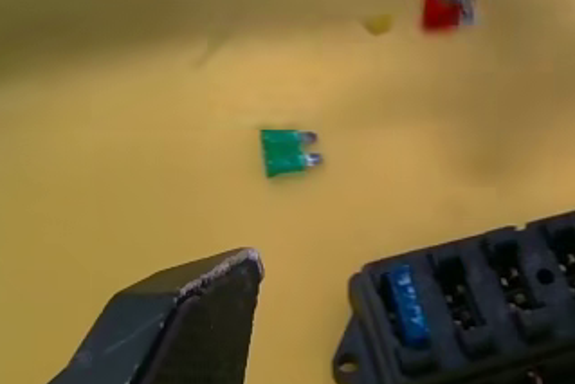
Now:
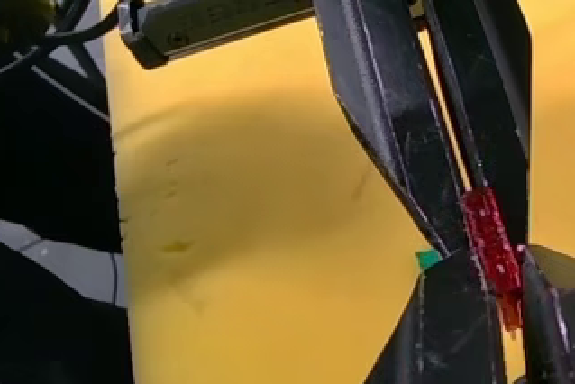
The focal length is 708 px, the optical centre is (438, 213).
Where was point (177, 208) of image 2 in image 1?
out of view
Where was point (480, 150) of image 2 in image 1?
moved
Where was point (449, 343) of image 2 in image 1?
on the gripper
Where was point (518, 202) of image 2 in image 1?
moved
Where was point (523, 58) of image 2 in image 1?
moved
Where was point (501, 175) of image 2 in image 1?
moved
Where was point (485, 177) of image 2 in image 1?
moved
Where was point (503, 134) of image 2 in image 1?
moved
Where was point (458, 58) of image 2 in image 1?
moved
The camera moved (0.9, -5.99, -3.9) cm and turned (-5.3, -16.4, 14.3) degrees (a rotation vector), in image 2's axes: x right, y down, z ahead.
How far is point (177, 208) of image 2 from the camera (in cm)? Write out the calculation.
Same point in image 1: out of view, so can't triangulate
Depth ≈ 34.2 cm
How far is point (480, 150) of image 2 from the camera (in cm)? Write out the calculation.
Same point in image 1: it moved, so can't triangulate
Depth ≈ 11.3 cm
